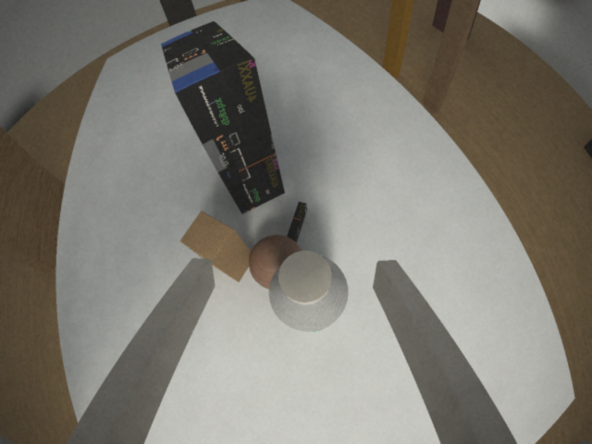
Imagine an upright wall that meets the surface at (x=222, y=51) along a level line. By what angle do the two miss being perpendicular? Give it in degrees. 0
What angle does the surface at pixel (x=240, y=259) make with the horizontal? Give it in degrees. 90
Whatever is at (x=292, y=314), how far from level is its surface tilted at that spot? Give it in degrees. 64
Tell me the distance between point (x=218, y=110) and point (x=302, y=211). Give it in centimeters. 18
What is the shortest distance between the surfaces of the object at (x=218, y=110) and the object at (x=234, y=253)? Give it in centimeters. 4
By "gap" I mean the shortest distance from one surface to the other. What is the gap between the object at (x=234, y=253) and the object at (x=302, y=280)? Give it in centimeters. 7
